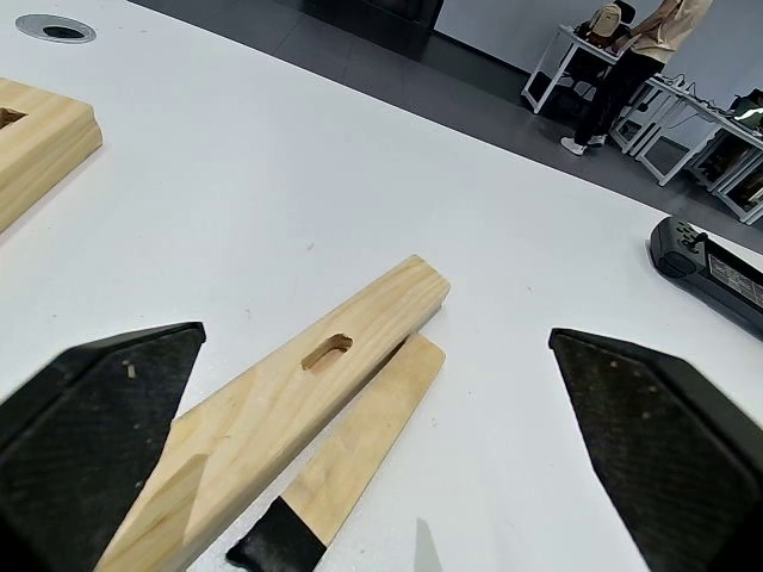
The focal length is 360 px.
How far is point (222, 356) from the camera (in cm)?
17.7
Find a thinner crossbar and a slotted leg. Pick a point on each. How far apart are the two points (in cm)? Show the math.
Thinner crossbar: pixel (358, 441), depth ≈ 16.4 cm
Slotted leg: pixel (298, 395), depth ≈ 15.9 cm
Difference in the image plane ≈ 3.4 cm
Depth difference = 16.4 - 15.9 = 0.5 cm
Straight-line distance = √(difference in the image plane² + depth difference²) = √(3.4² + 0.5²) = 3.4 cm
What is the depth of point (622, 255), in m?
0.42
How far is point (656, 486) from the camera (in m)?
0.06
